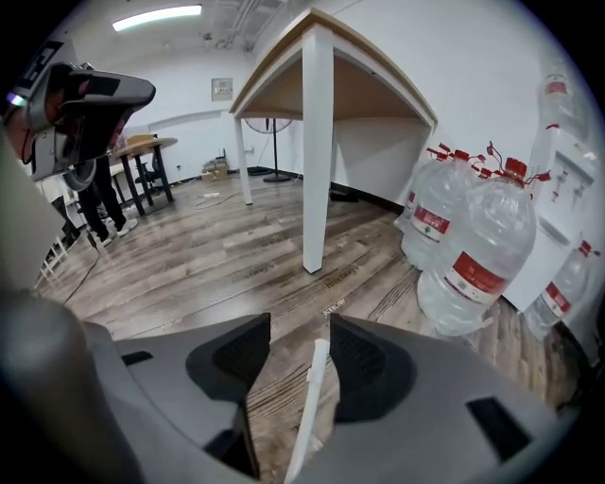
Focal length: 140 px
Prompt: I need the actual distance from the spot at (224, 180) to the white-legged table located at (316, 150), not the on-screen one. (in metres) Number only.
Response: 2.65

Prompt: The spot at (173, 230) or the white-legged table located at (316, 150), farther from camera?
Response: spot at (173, 230)

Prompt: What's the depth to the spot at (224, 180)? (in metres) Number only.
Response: 2.31

